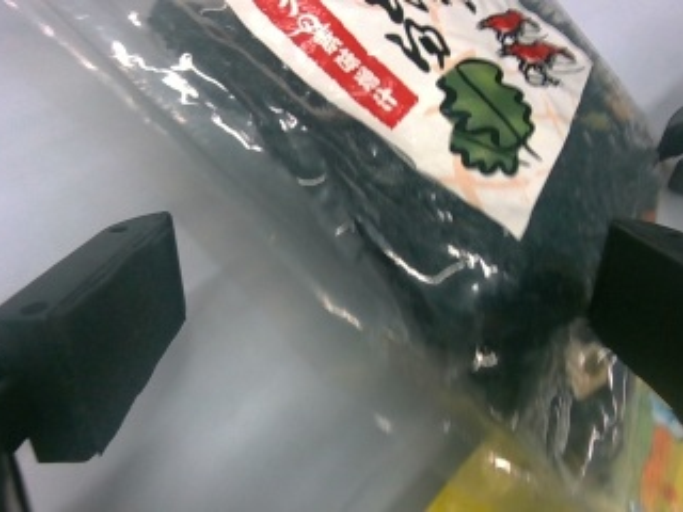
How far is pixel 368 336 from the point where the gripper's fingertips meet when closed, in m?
0.028

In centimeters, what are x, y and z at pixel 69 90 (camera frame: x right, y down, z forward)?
(-7.0, -4.3, 12.1)

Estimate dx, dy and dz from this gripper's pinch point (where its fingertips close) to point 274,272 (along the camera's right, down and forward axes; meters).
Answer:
(-0.025, 0.009, 0.011)

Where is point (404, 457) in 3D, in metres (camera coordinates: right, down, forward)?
(0.015, 0.048, 0.110)

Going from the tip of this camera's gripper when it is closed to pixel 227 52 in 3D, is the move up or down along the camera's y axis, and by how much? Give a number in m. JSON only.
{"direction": "up", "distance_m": 0.039}

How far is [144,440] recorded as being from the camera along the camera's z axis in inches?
3.72

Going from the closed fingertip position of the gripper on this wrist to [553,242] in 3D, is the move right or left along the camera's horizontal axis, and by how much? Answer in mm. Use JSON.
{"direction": "right", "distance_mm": 38}

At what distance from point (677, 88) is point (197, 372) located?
0.883 feet

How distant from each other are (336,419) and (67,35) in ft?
0.406

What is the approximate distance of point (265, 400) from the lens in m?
0.105

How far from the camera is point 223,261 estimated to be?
11.5cm

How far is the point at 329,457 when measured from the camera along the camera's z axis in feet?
0.342

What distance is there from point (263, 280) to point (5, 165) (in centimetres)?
6.4

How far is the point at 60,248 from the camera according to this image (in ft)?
0.342

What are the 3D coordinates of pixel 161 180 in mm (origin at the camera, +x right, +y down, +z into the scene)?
(-46, -19, 119)

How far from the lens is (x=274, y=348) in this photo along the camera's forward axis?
11.1 centimetres

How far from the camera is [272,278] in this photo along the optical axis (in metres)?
0.118

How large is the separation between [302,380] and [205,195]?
0.175 feet

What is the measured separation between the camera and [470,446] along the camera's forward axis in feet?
0.353

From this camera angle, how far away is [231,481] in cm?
9.6
